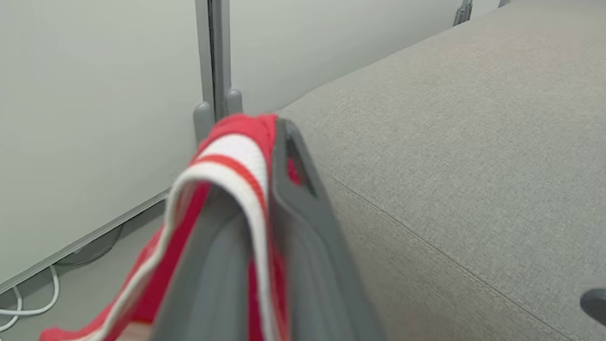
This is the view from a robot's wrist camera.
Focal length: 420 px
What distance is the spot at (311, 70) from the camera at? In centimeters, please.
The depth is 101.0cm.
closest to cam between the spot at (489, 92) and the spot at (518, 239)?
It looks like the spot at (518, 239) is nearer.
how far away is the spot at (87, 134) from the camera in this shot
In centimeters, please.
Looks like 65.2cm.
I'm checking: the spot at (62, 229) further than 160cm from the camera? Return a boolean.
false
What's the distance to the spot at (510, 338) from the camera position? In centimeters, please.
Estimated at 39.6cm.
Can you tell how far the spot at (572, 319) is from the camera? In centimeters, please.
That's 37.9cm.
